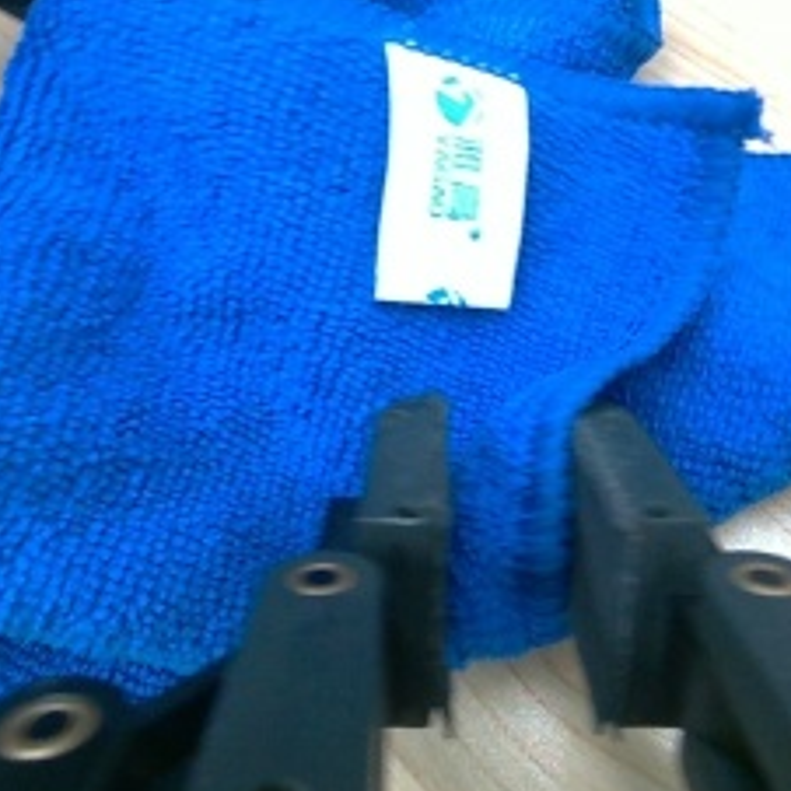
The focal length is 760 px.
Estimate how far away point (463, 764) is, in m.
0.110
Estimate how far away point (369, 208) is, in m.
0.101
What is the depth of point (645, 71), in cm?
16.1
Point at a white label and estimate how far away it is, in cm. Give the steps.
Position in the image: (460, 110)
Edge pixels: (447, 302), (458, 64)
Apparent span = √((458 − 447)² + (302 − 64)²) = 238 px
Physical span ≈ 3.0 cm
Depth = focal length × physical span / apparent span = 760 × 3.0 / 238 = 9.6 cm
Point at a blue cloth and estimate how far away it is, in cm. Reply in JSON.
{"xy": [8, 495], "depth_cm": 7.8}
